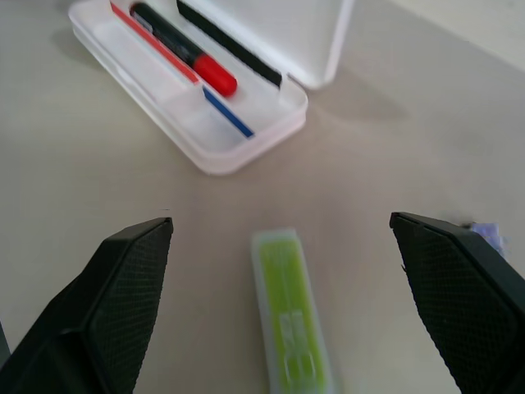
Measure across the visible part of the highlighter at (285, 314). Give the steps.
Real span ≈ 2.7 cm
Edges: (261, 318), (316, 310)
Span in pixels = √((316 − 261)² + (318 − 310)²) = 56 px
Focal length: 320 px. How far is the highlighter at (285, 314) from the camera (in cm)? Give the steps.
Distance from the camera = focal length × real span / span in pixels = 320 × 2.7 / 56 = 15.4 cm
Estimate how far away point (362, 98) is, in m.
0.230
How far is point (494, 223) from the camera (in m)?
0.179
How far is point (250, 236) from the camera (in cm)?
17.7
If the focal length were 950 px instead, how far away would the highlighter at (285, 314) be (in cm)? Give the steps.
Distance from the camera = focal length × real span / span in pixels = 950 × 2.7 / 56 = 45.8 cm
